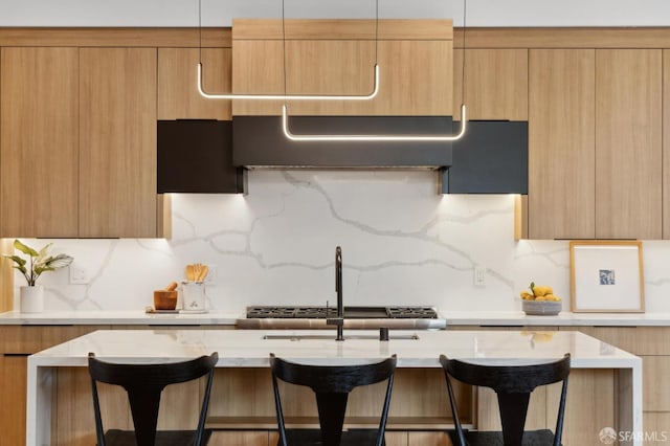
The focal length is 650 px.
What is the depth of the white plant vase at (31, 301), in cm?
398.6
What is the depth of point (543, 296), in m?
3.90
